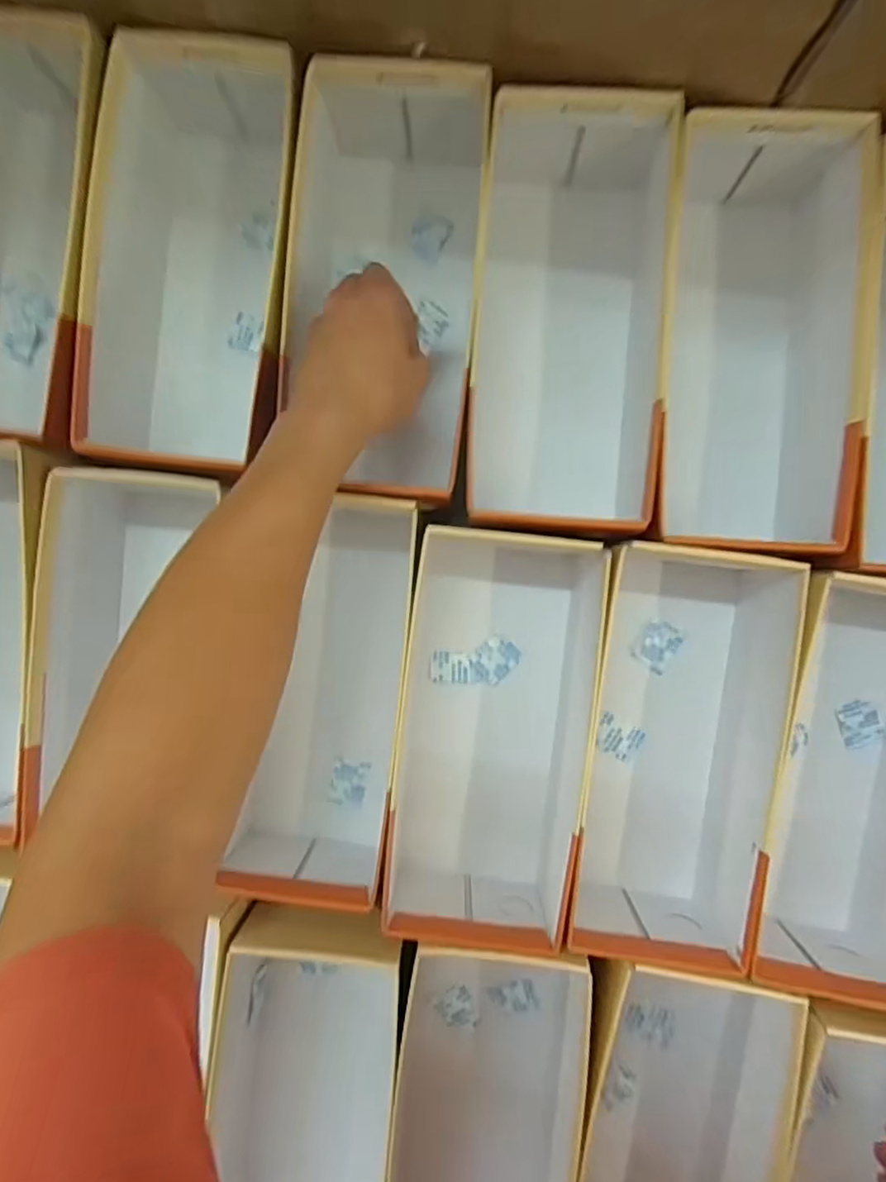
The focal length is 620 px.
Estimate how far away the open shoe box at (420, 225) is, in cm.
45.2
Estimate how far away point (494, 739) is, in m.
0.412
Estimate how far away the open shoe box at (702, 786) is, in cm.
45.2
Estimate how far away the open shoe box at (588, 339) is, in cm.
45.0
